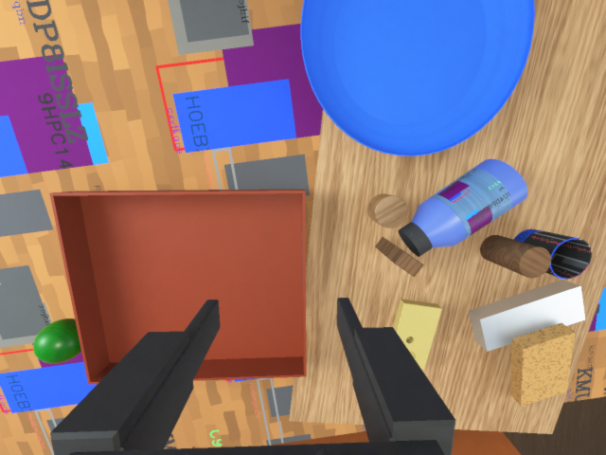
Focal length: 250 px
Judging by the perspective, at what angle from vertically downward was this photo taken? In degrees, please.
11

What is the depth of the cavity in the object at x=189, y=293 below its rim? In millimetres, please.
26

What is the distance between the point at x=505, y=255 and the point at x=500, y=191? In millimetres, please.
66

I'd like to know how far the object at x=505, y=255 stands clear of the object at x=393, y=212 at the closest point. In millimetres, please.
98

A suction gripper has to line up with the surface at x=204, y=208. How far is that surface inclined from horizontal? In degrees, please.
0

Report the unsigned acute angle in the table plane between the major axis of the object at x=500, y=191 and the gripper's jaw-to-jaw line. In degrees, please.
35

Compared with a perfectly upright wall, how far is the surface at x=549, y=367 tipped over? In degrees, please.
78

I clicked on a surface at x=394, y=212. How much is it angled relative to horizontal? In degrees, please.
0

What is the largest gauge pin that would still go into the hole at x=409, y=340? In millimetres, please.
8

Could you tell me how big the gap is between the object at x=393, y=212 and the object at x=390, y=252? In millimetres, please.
13

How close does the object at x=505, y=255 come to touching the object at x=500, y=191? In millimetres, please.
31

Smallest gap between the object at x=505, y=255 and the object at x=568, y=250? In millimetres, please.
4

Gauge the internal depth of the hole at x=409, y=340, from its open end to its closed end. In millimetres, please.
6

